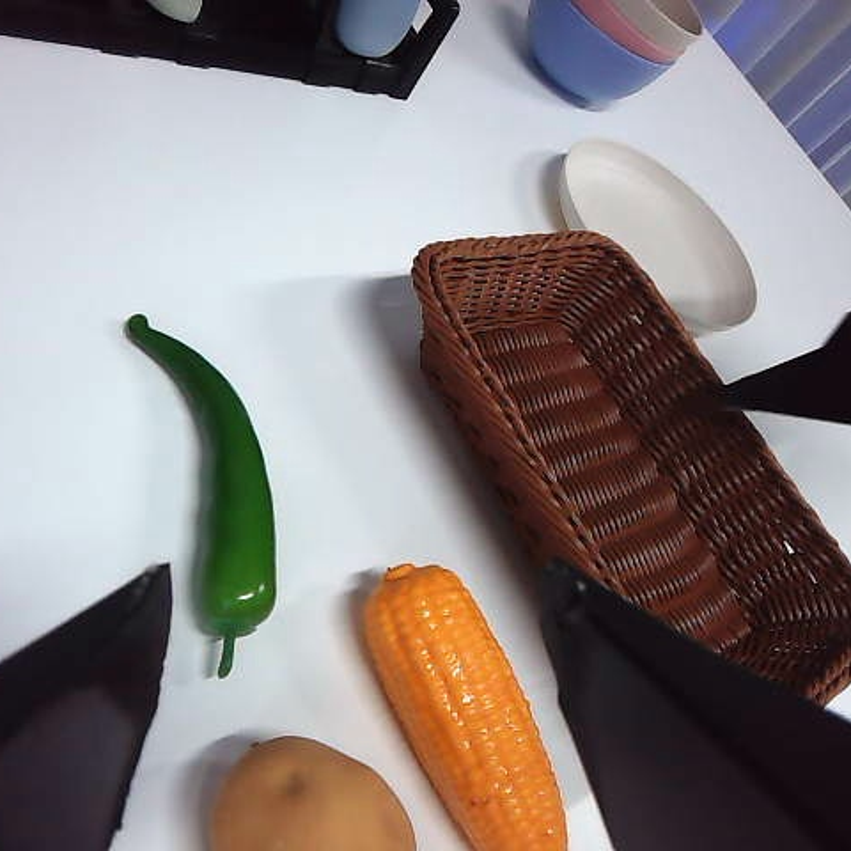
Question: Down or up in the picture: which way must the green cucumber at (240, 499) go to end up at the orange corn at (467, 711)?
Answer: down

Question: Which horizontal direction, as seen in the wrist camera image, should the green cucumber at (240, 499) be moved so it's aligned with the gripper?
Answer: right

Question: Is the brown wicker basket at (628, 445) at a larger or smaller distance from the camera than the tan potato at (311, 800)? Say farther or closer.
Answer: farther

Question: Taking the orange corn at (467, 711) as the reference point, is the green cucumber at (240, 499) to the right or to the left in the picture?
Answer: left

